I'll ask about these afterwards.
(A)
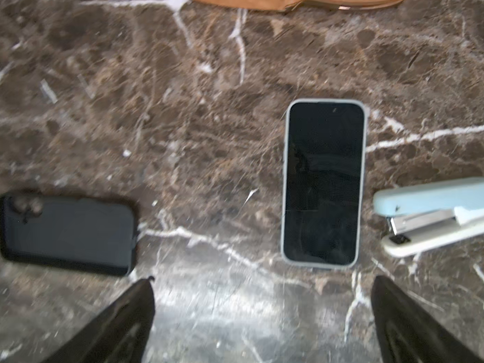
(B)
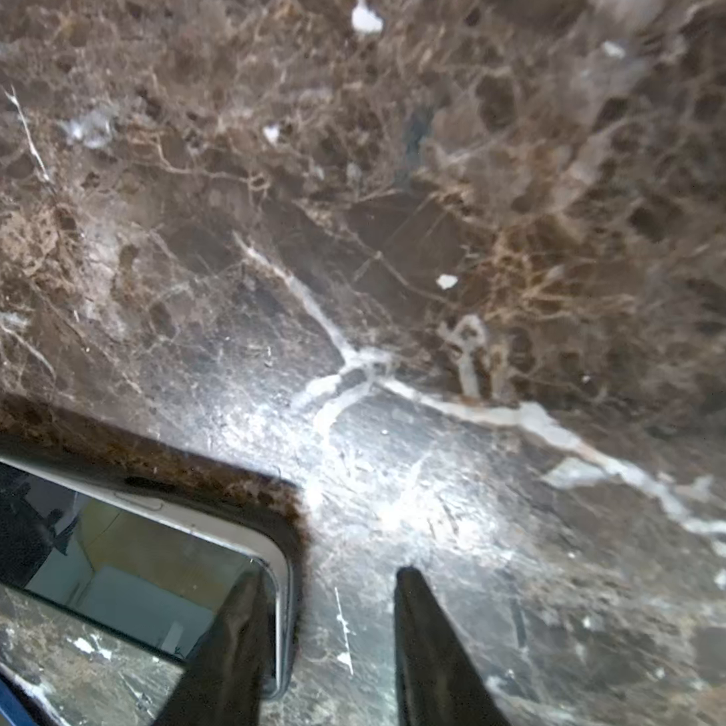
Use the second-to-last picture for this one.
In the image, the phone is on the right.
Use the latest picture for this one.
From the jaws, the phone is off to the left as seen in the photo.
